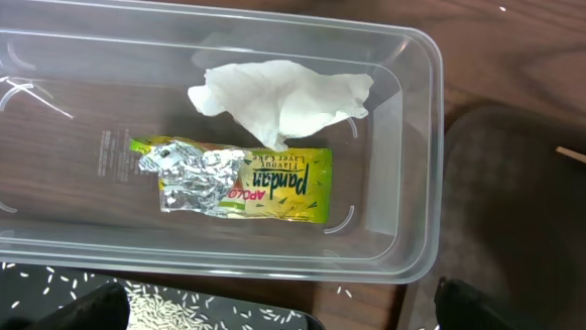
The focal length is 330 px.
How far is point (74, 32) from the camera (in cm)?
19.1
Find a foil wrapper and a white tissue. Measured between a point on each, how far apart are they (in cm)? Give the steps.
Foil wrapper: at (198, 172), depth ≈ 22.0 cm
White tissue: at (285, 101), depth ≈ 20.6 cm
Offset in the image plane ≈ 7.3 cm
Depth offset = 22.0 - 20.6 = 1.4 cm
Total distance = √(offset in the image plane² + depth offset²) = √(7.3² + 1.4²) = 7.4 cm
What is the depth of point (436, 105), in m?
0.167
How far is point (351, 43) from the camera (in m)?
0.179
